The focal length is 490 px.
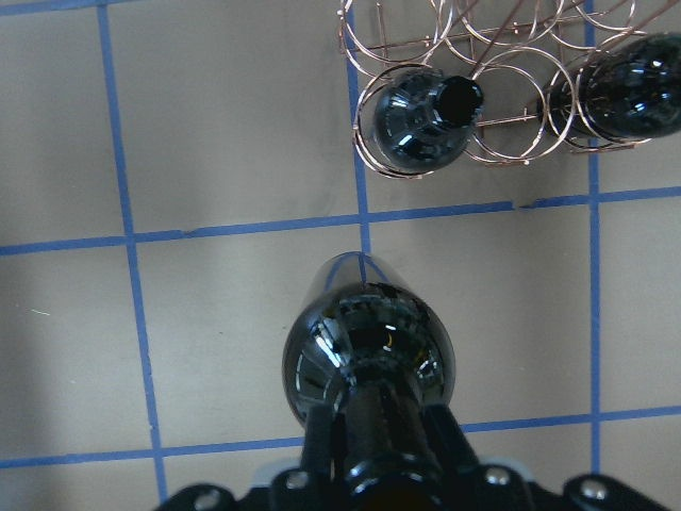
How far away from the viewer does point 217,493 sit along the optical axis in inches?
4.10

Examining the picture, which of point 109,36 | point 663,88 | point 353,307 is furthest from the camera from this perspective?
point 109,36

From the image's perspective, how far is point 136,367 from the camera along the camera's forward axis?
532 mm

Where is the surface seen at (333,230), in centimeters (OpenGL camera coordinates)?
(-1.4, 2.3, -51.3)

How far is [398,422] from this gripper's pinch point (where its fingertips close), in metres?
0.03

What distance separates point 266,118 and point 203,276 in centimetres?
17.6

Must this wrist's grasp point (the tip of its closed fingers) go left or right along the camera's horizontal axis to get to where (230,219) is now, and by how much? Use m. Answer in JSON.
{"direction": "left", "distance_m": 0.132}

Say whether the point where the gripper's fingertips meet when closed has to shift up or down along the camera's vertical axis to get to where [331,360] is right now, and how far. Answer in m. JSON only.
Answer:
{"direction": "up", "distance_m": 0.019}

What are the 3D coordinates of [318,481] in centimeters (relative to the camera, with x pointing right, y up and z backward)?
(-0.6, -5.1, -11.0)

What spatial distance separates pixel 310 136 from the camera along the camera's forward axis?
50.1 cm

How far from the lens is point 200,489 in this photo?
107mm

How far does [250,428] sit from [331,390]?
40.1 centimetres

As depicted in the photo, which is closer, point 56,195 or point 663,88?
point 663,88

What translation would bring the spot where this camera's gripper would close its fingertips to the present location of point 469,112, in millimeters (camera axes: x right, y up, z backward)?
(52, 131, -90)

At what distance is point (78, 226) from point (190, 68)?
201 mm

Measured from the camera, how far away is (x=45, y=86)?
0.49 m

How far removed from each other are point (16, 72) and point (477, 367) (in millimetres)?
566

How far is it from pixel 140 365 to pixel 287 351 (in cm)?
39.1

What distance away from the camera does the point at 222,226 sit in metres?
0.51

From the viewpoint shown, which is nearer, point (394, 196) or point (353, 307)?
point (353, 307)

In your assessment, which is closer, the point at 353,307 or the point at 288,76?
the point at 353,307

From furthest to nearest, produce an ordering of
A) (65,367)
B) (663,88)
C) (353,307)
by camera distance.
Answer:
(65,367), (663,88), (353,307)

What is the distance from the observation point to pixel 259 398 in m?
0.54

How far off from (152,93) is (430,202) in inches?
11.92

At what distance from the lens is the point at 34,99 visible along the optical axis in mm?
496

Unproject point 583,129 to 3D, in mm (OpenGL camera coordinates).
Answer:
(195, 102, -405)

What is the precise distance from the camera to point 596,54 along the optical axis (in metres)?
0.39
